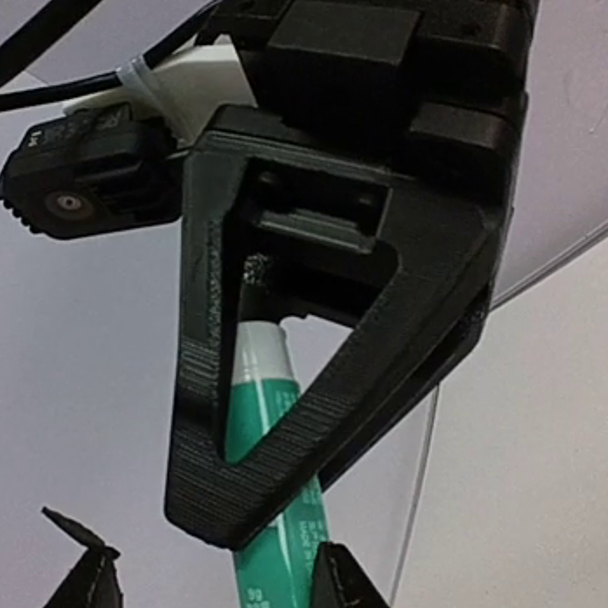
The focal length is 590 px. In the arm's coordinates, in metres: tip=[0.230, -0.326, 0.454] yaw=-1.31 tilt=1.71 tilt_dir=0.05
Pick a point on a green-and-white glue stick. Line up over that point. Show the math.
Green-and-white glue stick: pixel (277, 563)
Spot straight below the gripper: (266, 595)
Error right in the picture ≈ 0.004 m
Error up in the picture ≈ 0.005 m
Picture right, in the arm's axes = (cos(yaw), sin(yaw)) = (cos(-1.31), sin(-1.31)) = (0.258, -0.966)
Picture up, in the arm's axes = (-sin(yaw), cos(yaw)) = (0.966, 0.258)
Move = error right × picture right + error up × picture up = 0.004 × (0.258, -0.966) + 0.005 × (0.966, 0.258) = (0.006, -0.003) m
New position = tip + move = (0.230, -0.326) + (0.006, -0.003) = (0.236, -0.329) m
Length of the move = √(0.006² + (-0.003)²) = 0.007 m
Lined up to begin with (within 0.02 m)? 0.007 < 0.02, so yes
